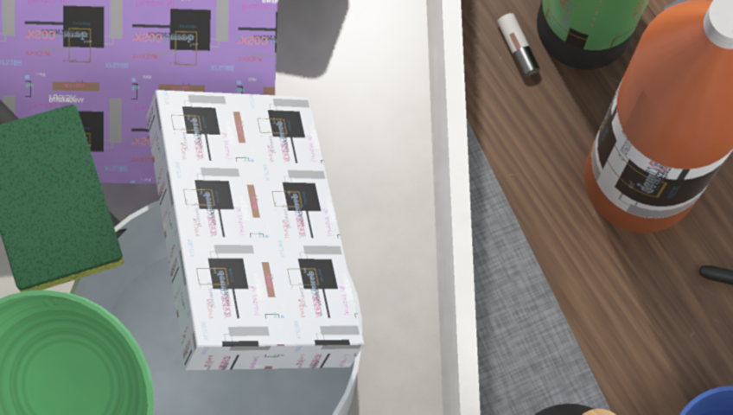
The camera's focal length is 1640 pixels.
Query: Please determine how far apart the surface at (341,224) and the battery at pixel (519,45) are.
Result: 7.7 inches
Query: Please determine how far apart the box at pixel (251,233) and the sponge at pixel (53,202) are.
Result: 5.3 inches
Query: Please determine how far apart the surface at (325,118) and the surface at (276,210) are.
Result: 7.9 inches
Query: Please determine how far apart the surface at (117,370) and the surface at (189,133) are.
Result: 6.4 inches
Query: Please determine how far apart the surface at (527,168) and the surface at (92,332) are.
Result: 14.7 inches
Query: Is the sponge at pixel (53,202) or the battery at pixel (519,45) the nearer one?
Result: the sponge
